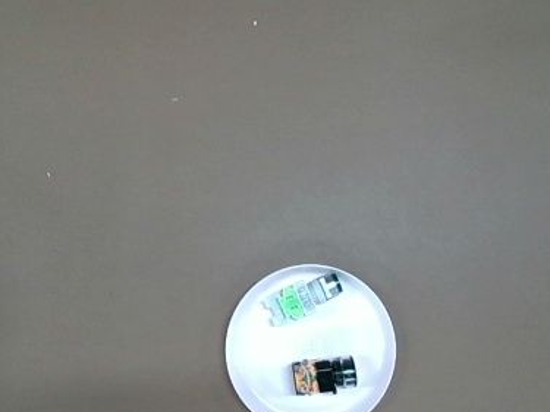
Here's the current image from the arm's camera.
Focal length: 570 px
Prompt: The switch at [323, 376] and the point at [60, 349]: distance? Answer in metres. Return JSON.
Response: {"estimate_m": 0.292}

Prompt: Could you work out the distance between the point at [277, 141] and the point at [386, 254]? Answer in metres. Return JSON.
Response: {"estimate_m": 0.177}

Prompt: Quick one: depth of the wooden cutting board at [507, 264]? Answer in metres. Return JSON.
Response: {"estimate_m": null}

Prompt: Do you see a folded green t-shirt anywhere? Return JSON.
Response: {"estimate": false}

